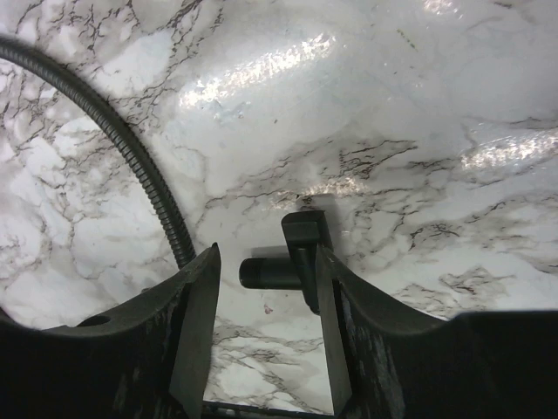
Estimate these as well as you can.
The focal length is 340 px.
Operator: Say the depth of point (153, 326).
Robot: About 73mm.
Operator: Judging from the image, how far is point (96, 212) from the small T-shaped fitting seen at (292, 262)?
Robot: About 173mm.
Operator: From this vantage point, how far off is the small T-shaped fitting seen at (292, 262)?
Robot: About 202mm.
Operator: What's the depth to point (425, 121)?
Robot: About 164mm.
Operator: In terms of distance to the camera, which is greater: point (228, 186) or point (96, 212)?
Robot: Point (96, 212).
Operator: Compute the depth of point (171, 308) in camera coordinates.
Robot: About 86mm.
